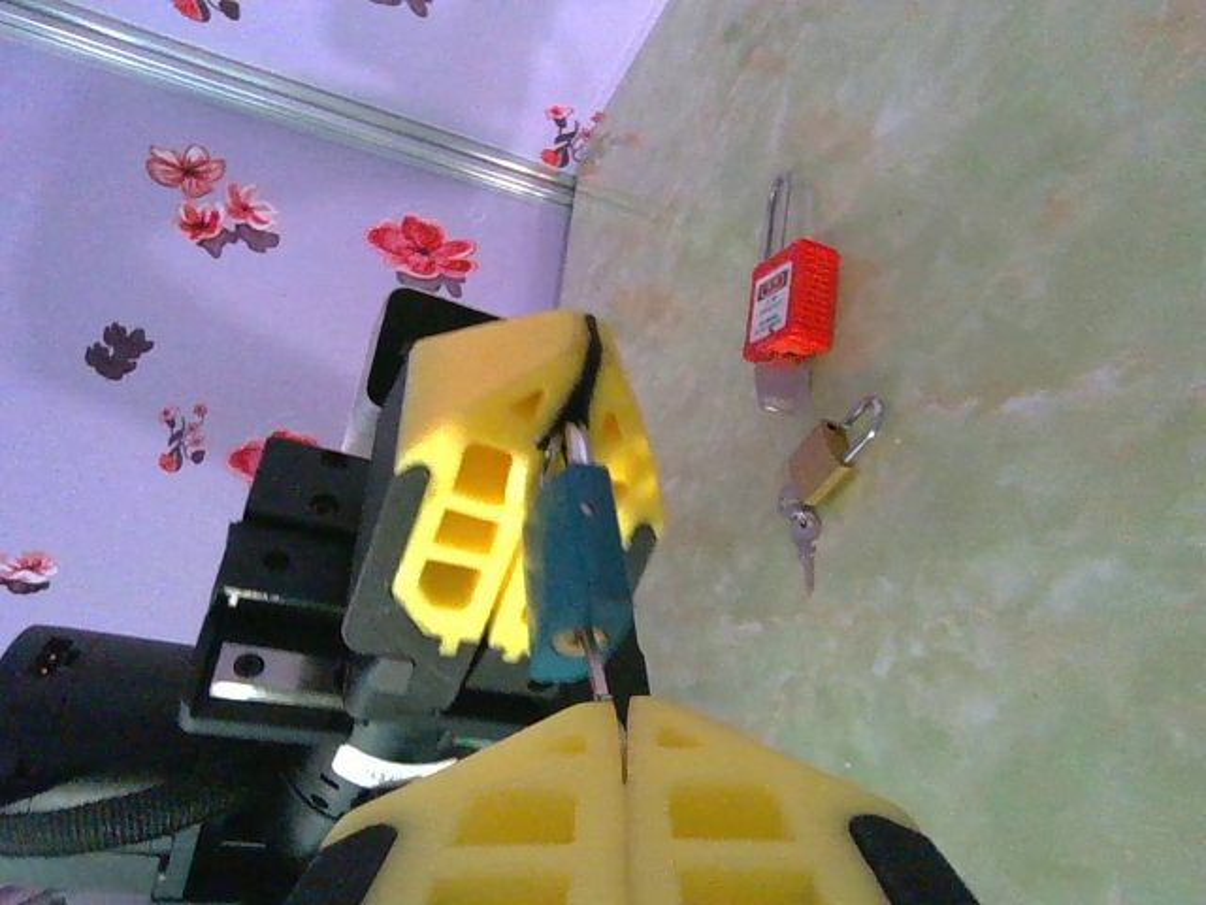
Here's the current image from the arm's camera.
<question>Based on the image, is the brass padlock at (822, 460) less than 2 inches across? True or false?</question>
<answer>true</answer>
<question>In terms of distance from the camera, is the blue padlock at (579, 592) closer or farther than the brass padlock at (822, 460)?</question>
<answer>closer</answer>
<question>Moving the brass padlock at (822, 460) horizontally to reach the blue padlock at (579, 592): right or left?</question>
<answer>left</answer>
